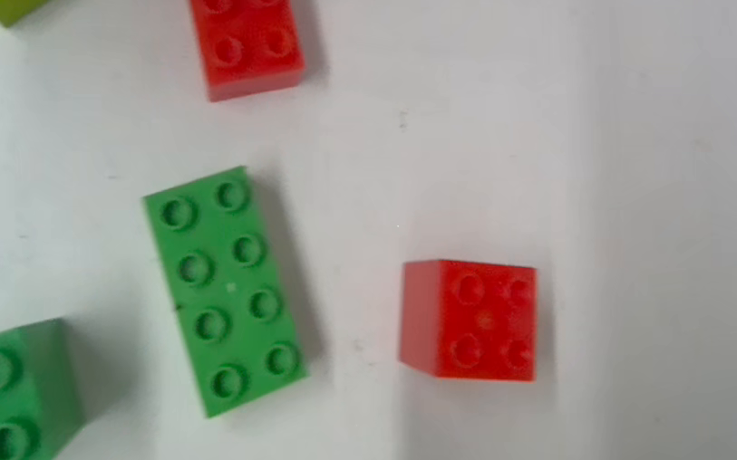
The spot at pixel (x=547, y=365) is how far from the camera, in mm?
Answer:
232
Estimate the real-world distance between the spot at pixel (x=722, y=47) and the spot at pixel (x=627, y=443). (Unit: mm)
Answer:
163
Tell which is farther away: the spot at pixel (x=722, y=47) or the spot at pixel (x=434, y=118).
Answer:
spot at pixel (x=722, y=47)
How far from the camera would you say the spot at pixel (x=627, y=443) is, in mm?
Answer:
237
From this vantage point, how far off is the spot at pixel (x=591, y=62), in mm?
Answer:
246
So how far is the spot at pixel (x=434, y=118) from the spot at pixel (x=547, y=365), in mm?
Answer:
95
